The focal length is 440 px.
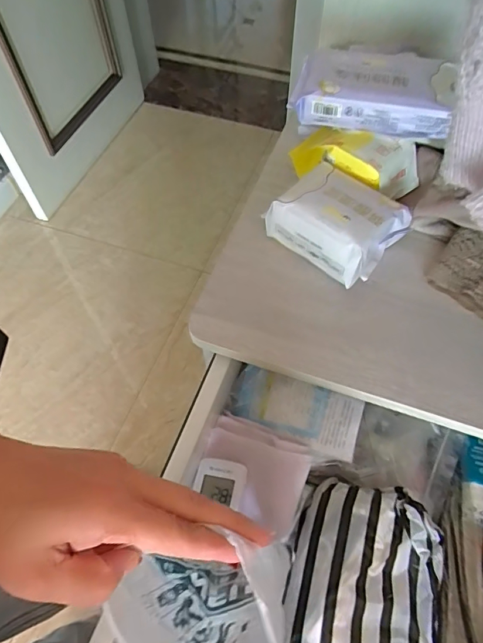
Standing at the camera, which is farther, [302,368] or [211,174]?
[211,174]

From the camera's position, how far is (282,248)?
0.488 meters

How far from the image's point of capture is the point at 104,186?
65.50 inches

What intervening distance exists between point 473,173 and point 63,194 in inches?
61.17

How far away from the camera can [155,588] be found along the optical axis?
11.81 inches

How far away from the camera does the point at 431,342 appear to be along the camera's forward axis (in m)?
0.428

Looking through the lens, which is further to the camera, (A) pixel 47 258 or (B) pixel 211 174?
(B) pixel 211 174

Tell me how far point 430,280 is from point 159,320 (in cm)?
101.1

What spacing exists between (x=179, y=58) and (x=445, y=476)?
6.989 feet

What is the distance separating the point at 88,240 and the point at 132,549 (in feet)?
4.733

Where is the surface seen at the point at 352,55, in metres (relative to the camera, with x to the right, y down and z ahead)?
(0.122, -0.292, 0.485)

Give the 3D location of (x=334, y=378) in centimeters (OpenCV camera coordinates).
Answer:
(8.7, 5.3, 41.5)

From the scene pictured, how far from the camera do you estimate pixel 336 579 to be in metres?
0.364

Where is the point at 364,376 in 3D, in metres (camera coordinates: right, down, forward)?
(0.115, 0.051, 0.412)

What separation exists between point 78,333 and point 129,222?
46.0 centimetres

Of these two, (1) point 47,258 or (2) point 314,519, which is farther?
(1) point 47,258

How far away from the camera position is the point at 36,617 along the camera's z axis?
0.662 meters

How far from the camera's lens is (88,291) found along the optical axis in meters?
1.437

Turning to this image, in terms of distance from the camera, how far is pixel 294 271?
469 mm

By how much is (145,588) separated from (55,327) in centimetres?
118.0

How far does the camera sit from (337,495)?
0.412m

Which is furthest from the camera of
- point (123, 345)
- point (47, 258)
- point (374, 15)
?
point (47, 258)

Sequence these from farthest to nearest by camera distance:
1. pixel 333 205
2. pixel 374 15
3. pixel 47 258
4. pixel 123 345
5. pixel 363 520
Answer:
1. pixel 47 258
2. pixel 123 345
3. pixel 374 15
4. pixel 333 205
5. pixel 363 520
